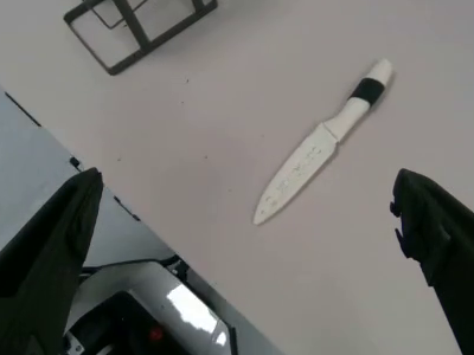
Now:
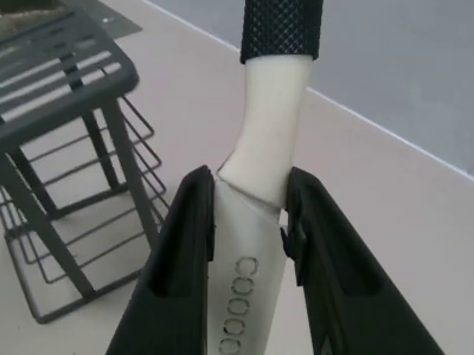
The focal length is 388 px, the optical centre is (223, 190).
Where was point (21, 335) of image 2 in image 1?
[97, 87]
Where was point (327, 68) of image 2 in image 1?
out of view
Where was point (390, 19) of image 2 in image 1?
out of view
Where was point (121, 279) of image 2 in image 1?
[164, 32]
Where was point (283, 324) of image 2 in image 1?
[310, 35]
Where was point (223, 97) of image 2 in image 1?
out of view
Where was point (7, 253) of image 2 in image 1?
[66, 37]
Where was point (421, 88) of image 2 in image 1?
out of view
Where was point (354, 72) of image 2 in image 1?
out of view
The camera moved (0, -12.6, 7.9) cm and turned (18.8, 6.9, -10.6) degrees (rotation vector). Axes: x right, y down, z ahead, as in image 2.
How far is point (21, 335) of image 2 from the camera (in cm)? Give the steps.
Match in image 1: (97, 87)
Lens distortion: small
With the camera's turn undone = (97, 87) rotated by (-18.8, -6.9, 10.6) degrees = (59, 189)
Disparity in y = 189 - 335 = -146 px
Pixels from centre = 189 - 190 = -1 px
Depth = (focal length × move down - pixels from centre × move ahead) / disparity = (388 × (-12.6) - (-1) × 7.9) / (-146) = (-4888.8 - (-7.9)) / (-146) = -4880.9 / (-146) = 33.4 cm
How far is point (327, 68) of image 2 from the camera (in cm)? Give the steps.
Match in image 1: out of view, so can't triangulate
Depth by eye ≈ 60.1 cm
